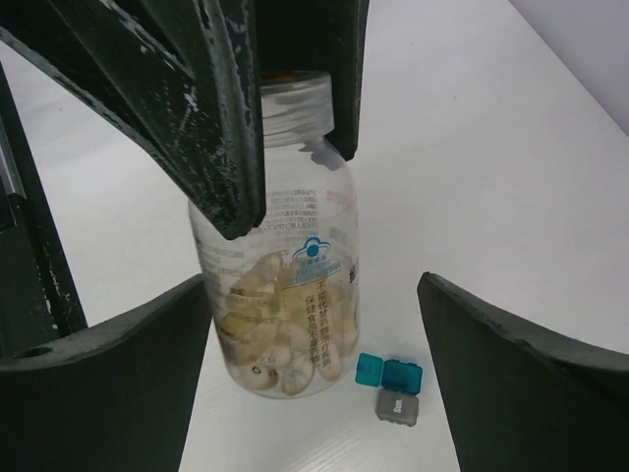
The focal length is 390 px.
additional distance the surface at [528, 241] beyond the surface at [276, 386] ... 331 mm.
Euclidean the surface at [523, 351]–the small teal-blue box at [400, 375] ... 329 mm.
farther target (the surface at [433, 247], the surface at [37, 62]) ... The surface at [433, 247].
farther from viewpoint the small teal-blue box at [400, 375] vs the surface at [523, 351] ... The small teal-blue box at [400, 375].
